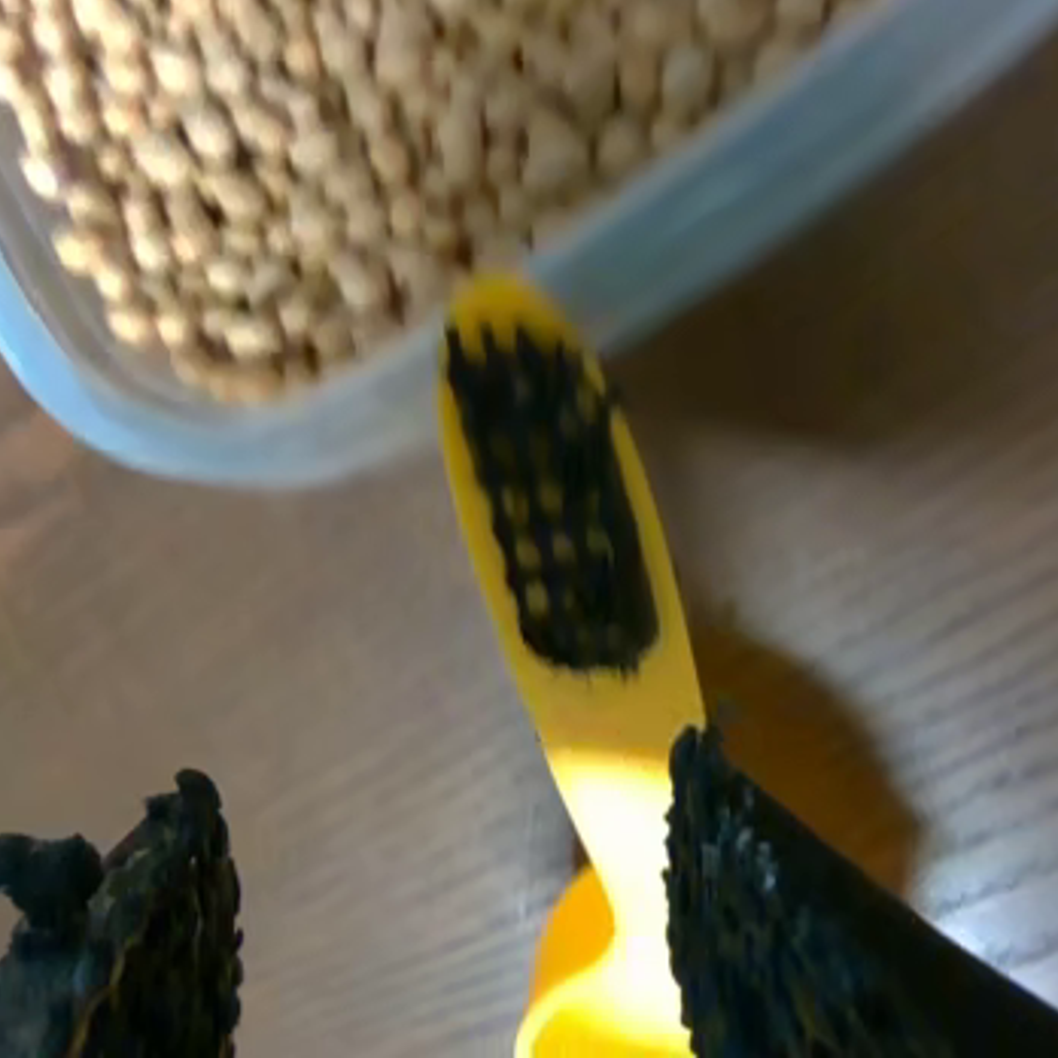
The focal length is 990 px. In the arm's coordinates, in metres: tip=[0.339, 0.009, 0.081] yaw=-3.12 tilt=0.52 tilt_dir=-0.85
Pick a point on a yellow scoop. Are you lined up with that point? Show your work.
Yellow scoop: pixel (612, 712)
Going straight down, the gripper lands at: (594, 678)
Offset right in the picture: about 0.014 m
Offset up in the picture: about 0.010 m (measured in the arm's xy plane; from this camera angle, the point appears below the landing spot)
Picture right, in the arm's axes = (cos(yaw), sin(yaw)) = (cos(-3.12), sin(-3.12)) = (-1.000, -0.022)
Picture up, in the arm's axes = (-sin(yaw), cos(yaw)) = (0.022, -1.000)
Move = offset right * picture right + offset up * picture up = 0.014 * (-1.000, -0.022) + 0.010 * (0.022, -1.000) = (-0.014, -0.010) m
Target = tip + move = (0.339, 0.009) + (-0.014, -0.010) = (0.325, -0.001) m
Length of the move = sqrt((-0.014)^2 + (-0.010)^2) = 0.017 m
Lined up (within 0.02 m)? 0.017 < 0.02, so yes
